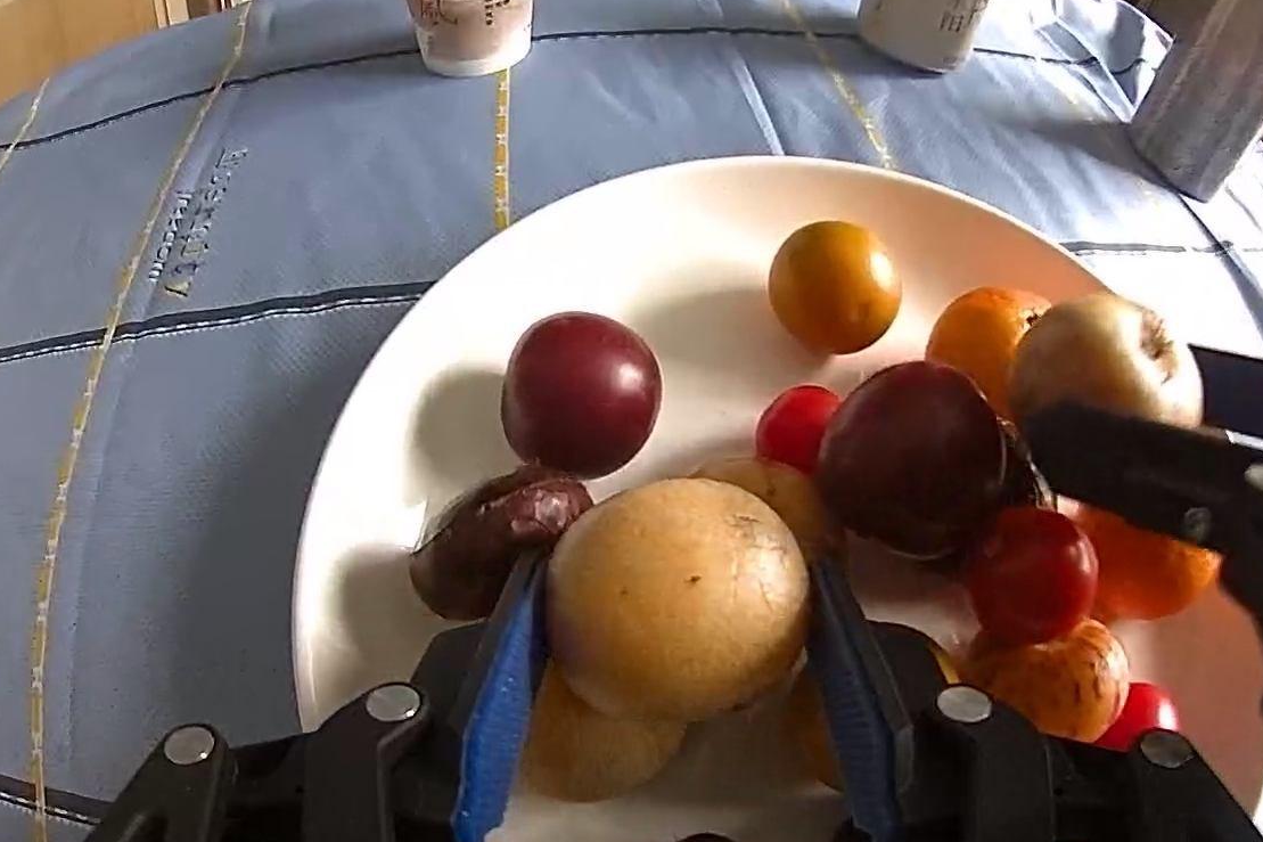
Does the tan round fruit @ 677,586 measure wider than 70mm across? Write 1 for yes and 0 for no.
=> 0
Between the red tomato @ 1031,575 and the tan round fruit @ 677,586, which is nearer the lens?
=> The closer one is the tan round fruit.
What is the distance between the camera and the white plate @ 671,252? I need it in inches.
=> Roughly 8.0in.
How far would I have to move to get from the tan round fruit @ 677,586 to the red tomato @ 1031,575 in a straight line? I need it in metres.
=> About 0.073m apart.
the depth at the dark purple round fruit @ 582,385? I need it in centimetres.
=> Around 15.3cm.
